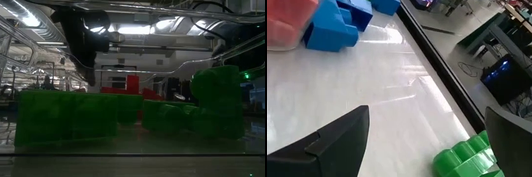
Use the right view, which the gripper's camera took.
How much more must the gripper move forward for its fingers to be level with the green block @ 471,165?
Answer:
7.0 centimetres.
Lining up with the green block @ 471,165 — what's the left/right and up/down move for the gripper?
Answer:
Right: 5.5 centimetres / down: 9.9 centimetres.
